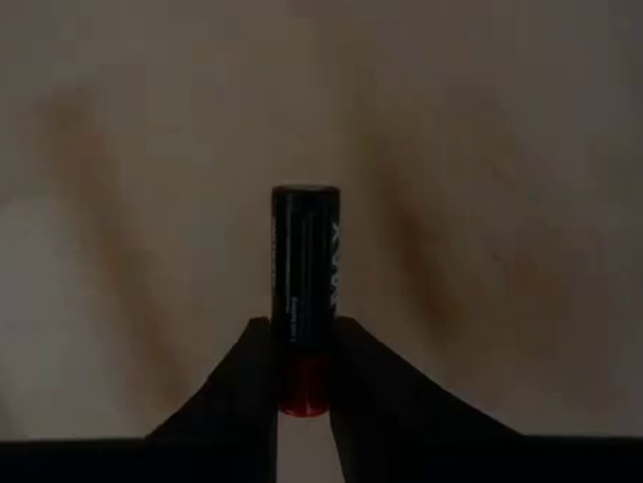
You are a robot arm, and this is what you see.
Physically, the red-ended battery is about 5 centimetres in length.
